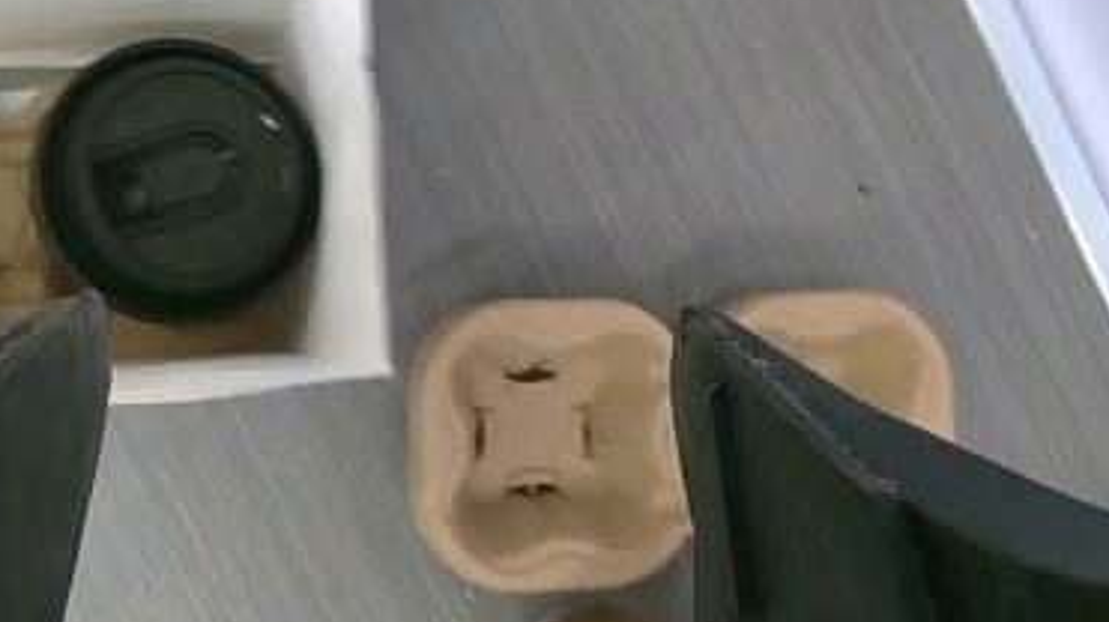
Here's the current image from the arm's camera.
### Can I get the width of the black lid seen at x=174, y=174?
8.6 cm

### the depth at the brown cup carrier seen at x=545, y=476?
46.5 cm

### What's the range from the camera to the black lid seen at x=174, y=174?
35.1 cm

